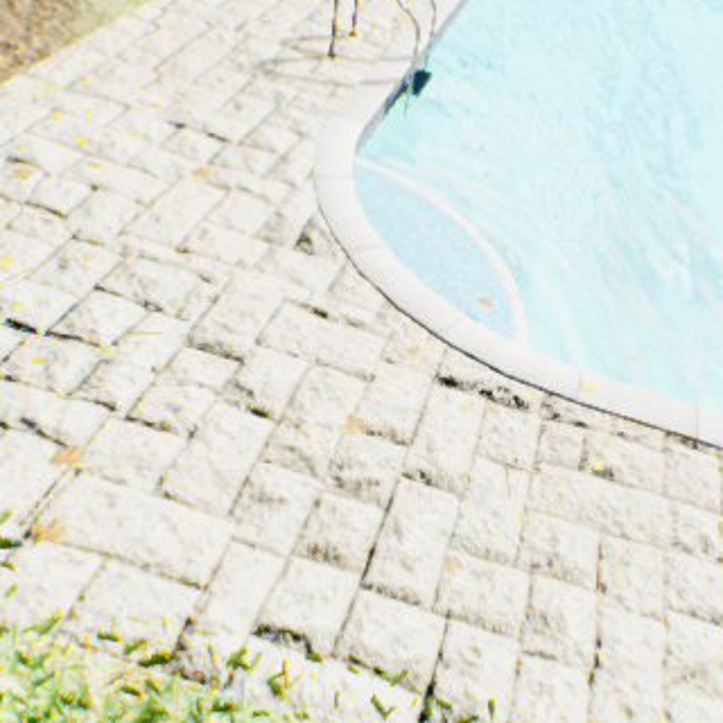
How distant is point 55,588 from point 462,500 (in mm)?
1985

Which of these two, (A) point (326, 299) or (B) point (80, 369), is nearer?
(B) point (80, 369)

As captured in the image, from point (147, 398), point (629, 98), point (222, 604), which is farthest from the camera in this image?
point (629, 98)

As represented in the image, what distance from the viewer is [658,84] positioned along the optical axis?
51.3 ft

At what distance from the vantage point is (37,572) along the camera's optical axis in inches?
140

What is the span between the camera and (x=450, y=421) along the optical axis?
4420 mm

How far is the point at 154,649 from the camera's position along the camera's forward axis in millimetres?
3346

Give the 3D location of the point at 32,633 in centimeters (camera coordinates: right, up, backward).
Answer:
(-135, -116, -336)

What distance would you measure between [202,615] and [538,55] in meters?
15.2

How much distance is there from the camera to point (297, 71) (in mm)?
7382

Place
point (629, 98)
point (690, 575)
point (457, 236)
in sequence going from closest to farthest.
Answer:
point (690, 575) < point (457, 236) < point (629, 98)

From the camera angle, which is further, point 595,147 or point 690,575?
point 595,147

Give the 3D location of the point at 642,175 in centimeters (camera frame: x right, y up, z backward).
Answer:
(493, 325, -1192)

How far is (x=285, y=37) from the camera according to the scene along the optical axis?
7.88 metres

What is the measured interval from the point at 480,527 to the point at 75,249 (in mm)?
3199

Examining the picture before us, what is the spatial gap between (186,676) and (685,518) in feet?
9.25

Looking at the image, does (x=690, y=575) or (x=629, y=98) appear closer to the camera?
(x=690, y=575)

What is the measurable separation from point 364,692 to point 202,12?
281 inches

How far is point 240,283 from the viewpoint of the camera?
508cm

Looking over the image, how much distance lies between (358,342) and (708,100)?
573 inches

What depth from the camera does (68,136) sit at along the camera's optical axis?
6025 mm

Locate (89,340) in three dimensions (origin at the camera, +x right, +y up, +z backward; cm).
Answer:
(-153, 12, -457)

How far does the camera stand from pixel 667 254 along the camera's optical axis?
10.1m
